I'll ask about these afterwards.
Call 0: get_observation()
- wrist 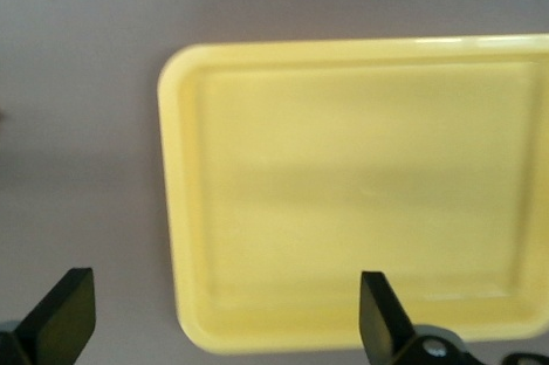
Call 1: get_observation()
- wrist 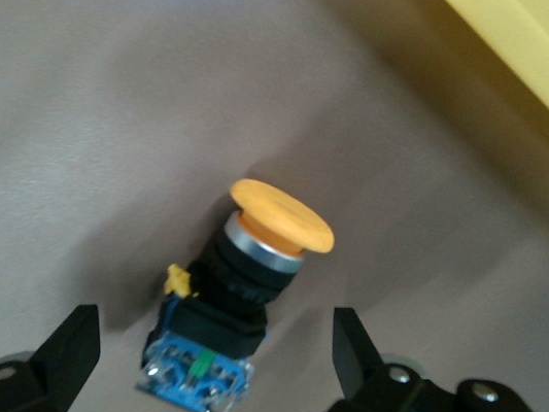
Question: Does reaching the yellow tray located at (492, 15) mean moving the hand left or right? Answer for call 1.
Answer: right

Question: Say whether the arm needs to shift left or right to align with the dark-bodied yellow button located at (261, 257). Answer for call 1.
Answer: right

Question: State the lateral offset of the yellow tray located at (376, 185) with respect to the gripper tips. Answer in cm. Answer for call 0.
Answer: right: 11.0

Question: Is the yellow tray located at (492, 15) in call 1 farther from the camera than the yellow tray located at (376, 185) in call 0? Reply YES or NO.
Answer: NO.

